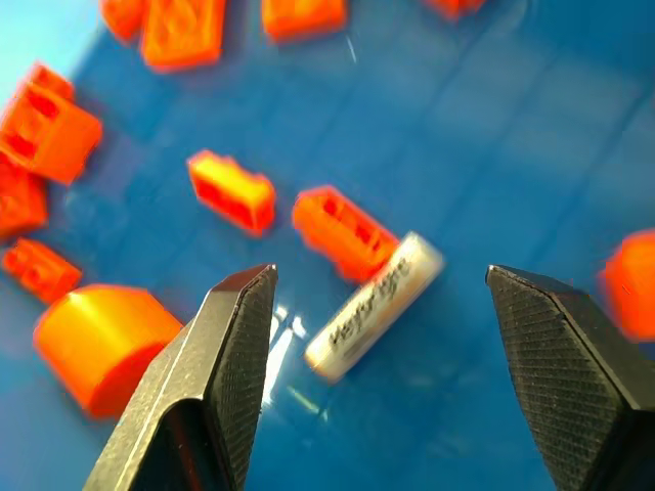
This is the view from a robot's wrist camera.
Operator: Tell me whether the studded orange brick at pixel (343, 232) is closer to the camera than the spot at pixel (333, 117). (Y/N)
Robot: Y
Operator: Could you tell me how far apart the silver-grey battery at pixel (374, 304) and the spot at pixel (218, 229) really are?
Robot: 78 millimetres
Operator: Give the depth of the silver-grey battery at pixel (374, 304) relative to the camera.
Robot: 133 millimetres
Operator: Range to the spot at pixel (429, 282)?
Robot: 142 millimetres
